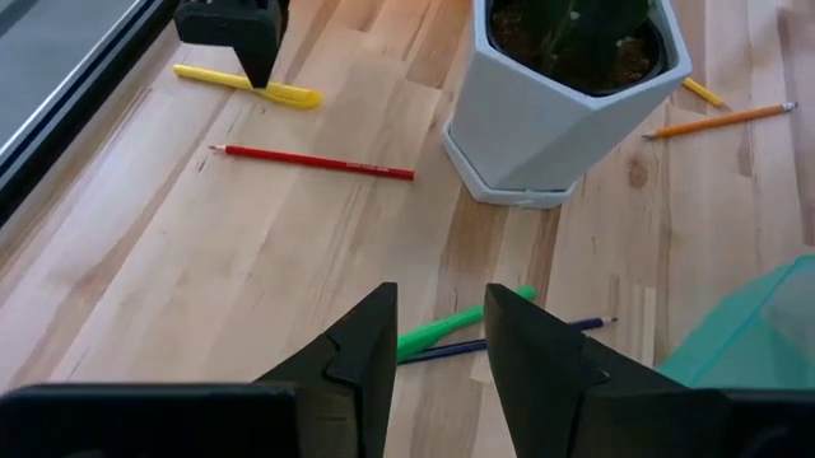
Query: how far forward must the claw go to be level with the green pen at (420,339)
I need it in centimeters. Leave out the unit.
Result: 15.1
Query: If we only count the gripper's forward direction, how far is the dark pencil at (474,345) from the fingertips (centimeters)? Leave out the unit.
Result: 15.5
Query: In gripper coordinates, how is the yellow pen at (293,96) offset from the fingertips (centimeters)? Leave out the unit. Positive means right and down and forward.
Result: -11.6, -4.5, +29.2
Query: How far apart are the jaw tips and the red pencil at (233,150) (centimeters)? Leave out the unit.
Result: 29.5
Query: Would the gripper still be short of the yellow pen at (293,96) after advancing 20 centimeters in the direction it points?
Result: Yes.
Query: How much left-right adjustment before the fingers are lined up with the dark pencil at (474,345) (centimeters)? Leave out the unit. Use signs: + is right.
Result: +3.5
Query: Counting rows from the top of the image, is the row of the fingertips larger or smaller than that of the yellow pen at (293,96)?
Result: Larger.
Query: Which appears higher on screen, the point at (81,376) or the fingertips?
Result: The fingertips.
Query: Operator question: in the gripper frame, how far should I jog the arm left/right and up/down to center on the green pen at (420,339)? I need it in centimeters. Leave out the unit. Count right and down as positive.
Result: -0.3, +11.4
